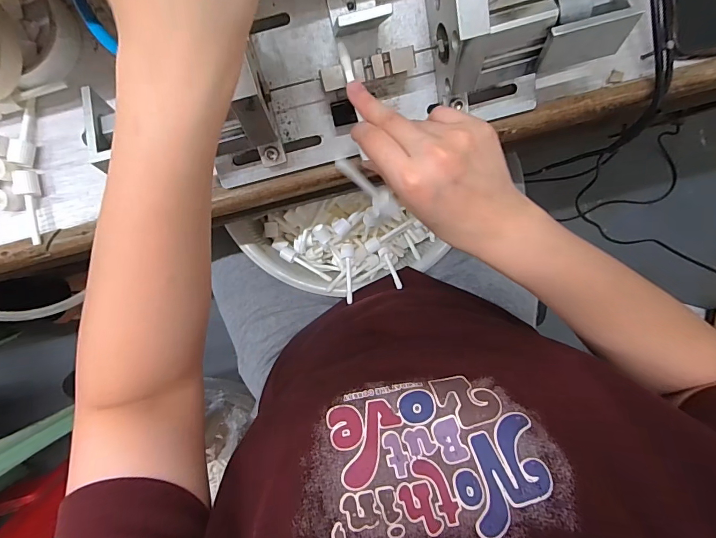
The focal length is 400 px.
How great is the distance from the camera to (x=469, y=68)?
0.29 m

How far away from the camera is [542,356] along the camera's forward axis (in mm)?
281

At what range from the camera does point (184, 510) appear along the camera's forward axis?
20.3cm

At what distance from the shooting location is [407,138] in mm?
260

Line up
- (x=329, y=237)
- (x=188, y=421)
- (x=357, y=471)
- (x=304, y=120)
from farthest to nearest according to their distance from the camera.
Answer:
(x=329, y=237) > (x=304, y=120) > (x=188, y=421) > (x=357, y=471)

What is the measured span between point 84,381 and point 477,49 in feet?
1.06

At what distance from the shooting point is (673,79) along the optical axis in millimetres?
362

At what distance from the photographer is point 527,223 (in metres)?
0.28

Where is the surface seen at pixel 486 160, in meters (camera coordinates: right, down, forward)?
(0.082, -0.069, 0.260)

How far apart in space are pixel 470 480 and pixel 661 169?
1260 millimetres

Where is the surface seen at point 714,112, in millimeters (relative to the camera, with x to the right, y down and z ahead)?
(979, -429, 1133)

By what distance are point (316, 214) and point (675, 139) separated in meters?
1.10

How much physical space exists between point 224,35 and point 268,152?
6.30 inches

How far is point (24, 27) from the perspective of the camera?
34.1cm

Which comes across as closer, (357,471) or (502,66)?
(357,471)

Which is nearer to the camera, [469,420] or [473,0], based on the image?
[469,420]

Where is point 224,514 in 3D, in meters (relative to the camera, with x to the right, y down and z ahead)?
(-0.072, 0.132, 0.213)

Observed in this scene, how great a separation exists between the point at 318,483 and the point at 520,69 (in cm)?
31.2

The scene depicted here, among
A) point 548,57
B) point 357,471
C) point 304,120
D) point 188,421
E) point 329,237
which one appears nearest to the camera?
point 357,471

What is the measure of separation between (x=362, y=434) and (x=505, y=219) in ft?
0.54

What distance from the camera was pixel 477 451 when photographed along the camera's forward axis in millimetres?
218

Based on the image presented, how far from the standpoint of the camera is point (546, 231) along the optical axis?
27.6 cm

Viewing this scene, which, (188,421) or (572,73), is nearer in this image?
(188,421)
